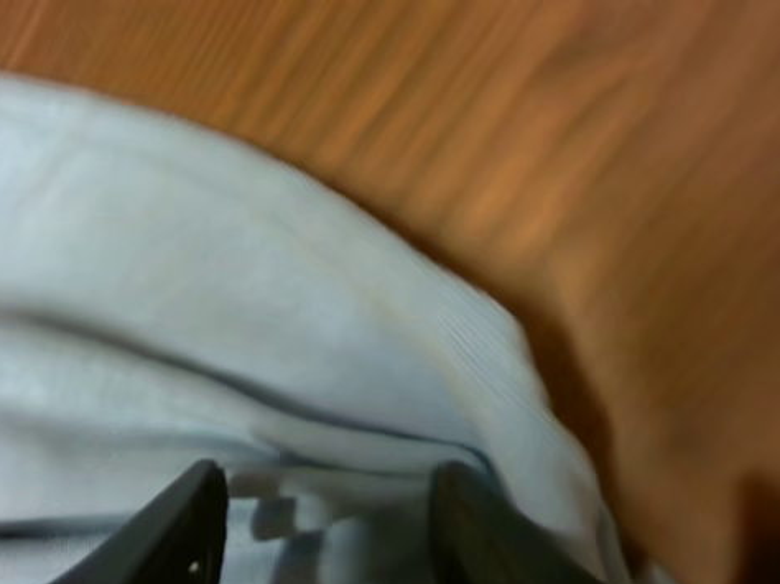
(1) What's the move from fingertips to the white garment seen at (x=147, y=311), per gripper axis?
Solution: 0.041 metres left / 0.017 metres up / 0.037 metres forward
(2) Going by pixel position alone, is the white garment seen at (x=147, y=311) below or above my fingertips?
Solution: above
